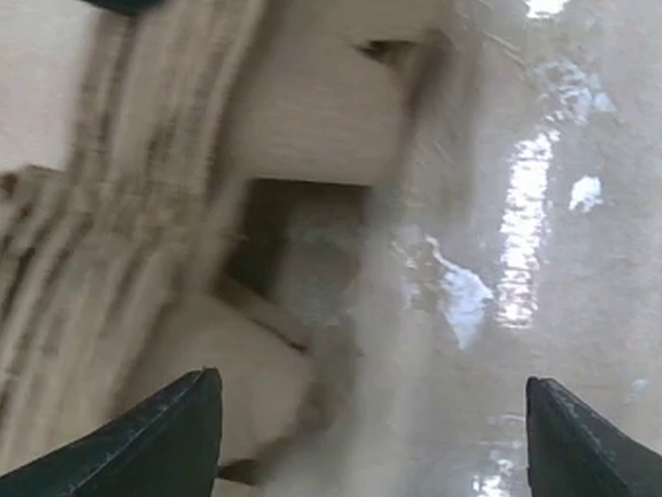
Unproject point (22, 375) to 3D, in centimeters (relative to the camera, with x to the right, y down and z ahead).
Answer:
(-6.2, 2.6, 16.0)

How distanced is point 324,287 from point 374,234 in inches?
0.93

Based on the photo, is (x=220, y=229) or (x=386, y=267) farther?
(x=386, y=267)

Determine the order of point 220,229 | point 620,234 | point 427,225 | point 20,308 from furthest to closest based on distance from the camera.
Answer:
1. point 427,225
2. point 620,234
3. point 220,229
4. point 20,308

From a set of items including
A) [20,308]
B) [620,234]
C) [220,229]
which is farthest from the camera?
[620,234]

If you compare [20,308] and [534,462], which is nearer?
[534,462]

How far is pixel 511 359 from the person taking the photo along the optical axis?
0.714 feet

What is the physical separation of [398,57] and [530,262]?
0.072 m

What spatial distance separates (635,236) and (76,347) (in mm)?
147

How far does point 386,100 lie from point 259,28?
3.6 centimetres

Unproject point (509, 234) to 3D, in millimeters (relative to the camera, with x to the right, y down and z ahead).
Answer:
(53, -4, 221)

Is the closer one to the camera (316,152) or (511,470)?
(316,152)

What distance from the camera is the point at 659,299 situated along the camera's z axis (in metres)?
0.202

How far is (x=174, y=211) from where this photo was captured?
0.562ft

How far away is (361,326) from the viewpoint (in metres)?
0.237

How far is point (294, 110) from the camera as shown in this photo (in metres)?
0.172

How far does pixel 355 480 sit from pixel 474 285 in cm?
7.1

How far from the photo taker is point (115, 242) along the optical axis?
167 mm

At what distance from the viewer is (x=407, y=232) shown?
0.233m

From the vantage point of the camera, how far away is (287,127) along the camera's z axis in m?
0.173

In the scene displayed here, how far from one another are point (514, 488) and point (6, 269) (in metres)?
0.145

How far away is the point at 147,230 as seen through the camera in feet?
0.557

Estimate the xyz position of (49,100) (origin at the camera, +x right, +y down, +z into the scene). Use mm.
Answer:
(-103, -54, 293)
